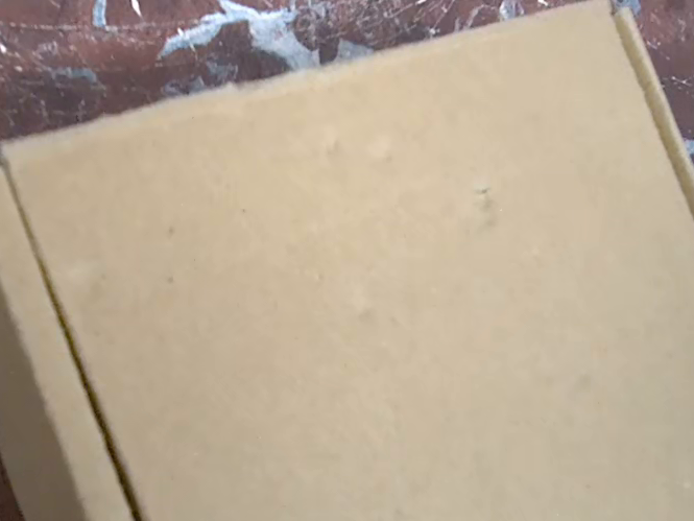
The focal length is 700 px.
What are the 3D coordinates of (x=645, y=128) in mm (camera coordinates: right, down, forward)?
(65, -27, 181)

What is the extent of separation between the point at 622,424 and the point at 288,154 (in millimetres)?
82

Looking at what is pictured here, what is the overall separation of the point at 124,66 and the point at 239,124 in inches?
2.45

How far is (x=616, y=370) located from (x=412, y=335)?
5.2 centimetres

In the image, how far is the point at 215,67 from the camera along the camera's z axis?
0.170 metres

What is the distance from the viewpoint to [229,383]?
9.3cm

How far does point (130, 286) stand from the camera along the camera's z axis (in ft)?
0.288

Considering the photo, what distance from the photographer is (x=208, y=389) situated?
0.090 metres

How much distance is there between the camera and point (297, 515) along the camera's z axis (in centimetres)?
9.3

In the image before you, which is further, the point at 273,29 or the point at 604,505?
the point at 273,29

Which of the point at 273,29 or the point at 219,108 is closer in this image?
the point at 219,108

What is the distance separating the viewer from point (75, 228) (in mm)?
85

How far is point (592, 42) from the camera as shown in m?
0.178

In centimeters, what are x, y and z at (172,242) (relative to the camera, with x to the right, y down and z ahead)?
(-2.4, -0.2, 9.3)

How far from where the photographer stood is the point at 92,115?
0.481 feet

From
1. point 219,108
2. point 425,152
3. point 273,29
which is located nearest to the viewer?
point 219,108

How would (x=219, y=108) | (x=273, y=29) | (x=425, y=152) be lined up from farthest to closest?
(x=273, y=29) → (x=425, y=152) → (x=219, y=108)

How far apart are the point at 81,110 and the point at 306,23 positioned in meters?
0.070

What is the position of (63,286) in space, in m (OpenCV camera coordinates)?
(-0.035, 0.003, 0.082)

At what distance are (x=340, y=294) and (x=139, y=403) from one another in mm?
37

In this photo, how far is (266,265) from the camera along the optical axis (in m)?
0.102

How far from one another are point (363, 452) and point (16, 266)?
55 millimetres
